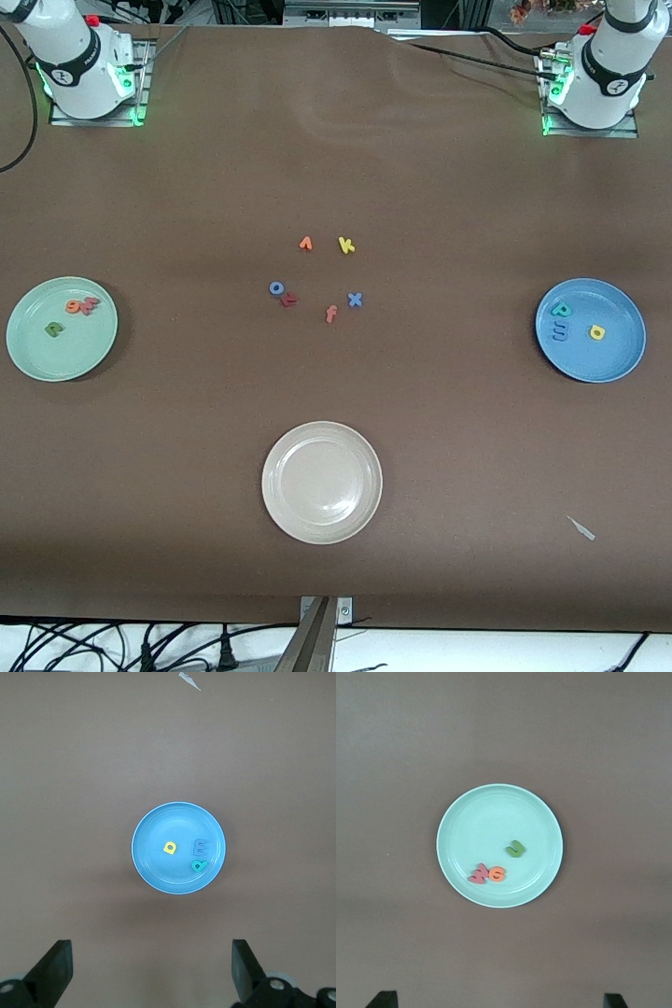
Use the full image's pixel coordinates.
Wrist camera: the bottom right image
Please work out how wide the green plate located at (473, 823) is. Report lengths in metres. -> ~0.199 metres
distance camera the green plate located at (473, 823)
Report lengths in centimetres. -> ~55.7 centimetres
